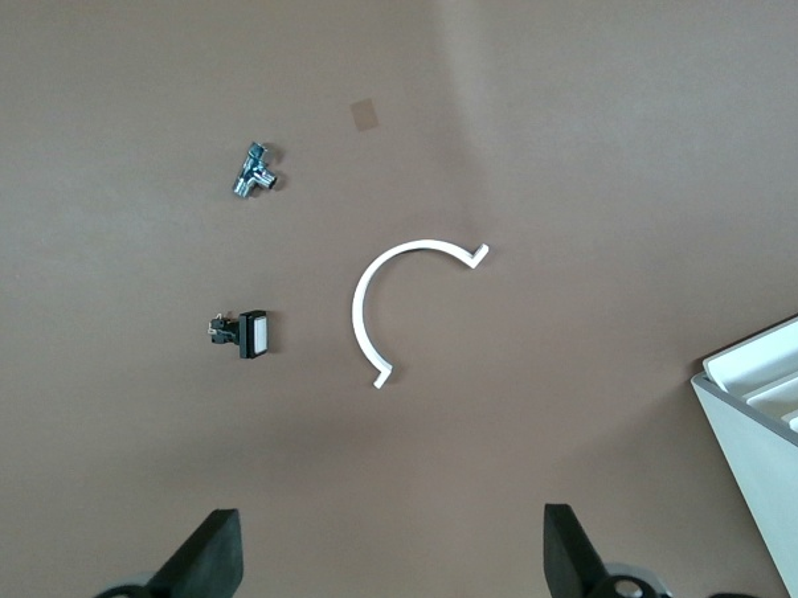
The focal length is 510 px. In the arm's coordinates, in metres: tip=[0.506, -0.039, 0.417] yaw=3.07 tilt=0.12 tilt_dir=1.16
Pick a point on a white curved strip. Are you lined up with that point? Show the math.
White curved strip: at (471, 258)
Where the gripper would land: (434, 301)
Gap right in the image ≈ 0.042 m
Gap up in the image ≈ 0.048 m
Image right, in the arm's axes = (cos(yaw), sin(yaw)) = (cos(3.07), sin(3.07)) = (-0.997, 0.072)
Image up, in the arm's axes = (-sin(yaw), cos(yaw)) = (-0.072, -0.997)
Move = gap right × image right + gap up × image up = 0.042 × (-0.997, 0.072) + 0.048 × (-0.072, -0.997) = (-0.045, -0.045) m
Target = tip + move = (0.506, -0.039) + (-0.045, -0.045) = (0.461, -0.084) m
Distance to move = √((-0.045)² + (-0.045)²) = 0.064 m
Lined up (within 0.02 m)? 0.064 ≥ 0.02, so no
